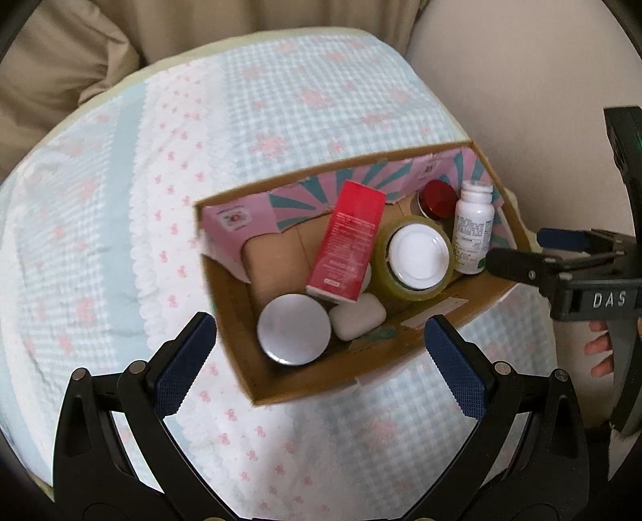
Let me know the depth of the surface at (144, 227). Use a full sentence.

In camera coordinates, the surface at (144, 227) has a depth of 0.263 m.

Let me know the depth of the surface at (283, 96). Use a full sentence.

In camera coordinates, the surface at (283, 96) has a depth of 0.345 m.

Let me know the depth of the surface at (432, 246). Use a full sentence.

In camera coordinates, the surface at (432, 246) has a depth of 0.231 m.

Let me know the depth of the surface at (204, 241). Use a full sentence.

In camera coordinates, the surface at (204, 241) has a depth of 0.174 m.

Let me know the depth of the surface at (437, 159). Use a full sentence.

In camera coordinates, the surface at (437, 159) has a depth of 0.243 m.

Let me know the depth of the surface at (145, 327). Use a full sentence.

In camera coordinates, the surface at (145, 327) has a depth of 0.228 m.

